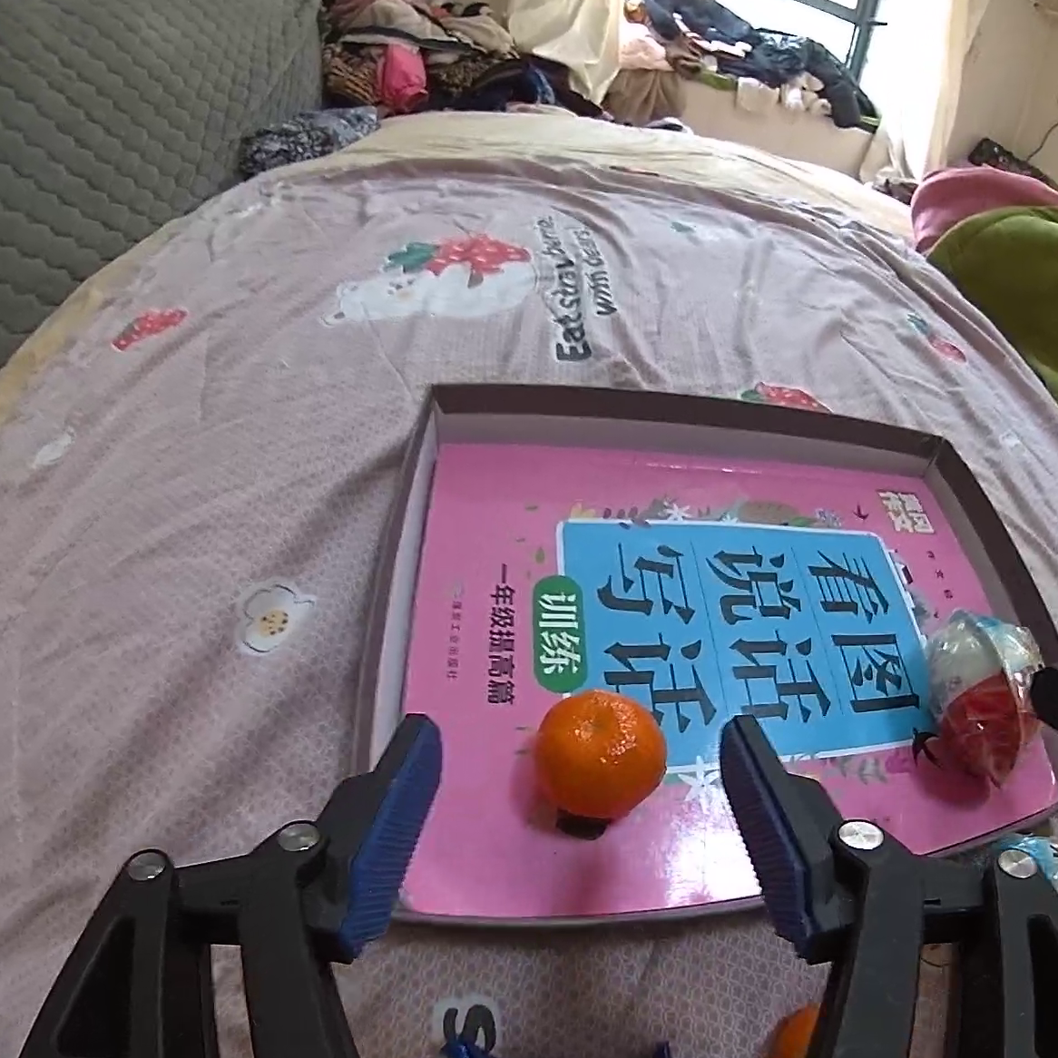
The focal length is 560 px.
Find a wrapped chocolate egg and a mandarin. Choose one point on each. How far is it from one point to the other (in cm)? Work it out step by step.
Wrapped chocolate egg: pixel (980, 696), depth ≈ 16.8 cm
Mandarin: pixel (601, 751), depth ≈ 15.5 cm
Difference in the image plane ≈ 14.3 cm
Depth difference = 16.8 − 15.5 = 1.3 cm
Straight-line distance = √(difference in the image plane² + depth difference²) = √(14.3² + 1.3²) = 14.4 cm
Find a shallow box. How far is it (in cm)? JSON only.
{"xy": [994, 521], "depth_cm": 25.0}
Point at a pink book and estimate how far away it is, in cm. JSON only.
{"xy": [486, 537], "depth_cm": 23.4}
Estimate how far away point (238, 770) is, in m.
0.16
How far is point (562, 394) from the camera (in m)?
0.26
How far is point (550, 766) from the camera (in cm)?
15.6
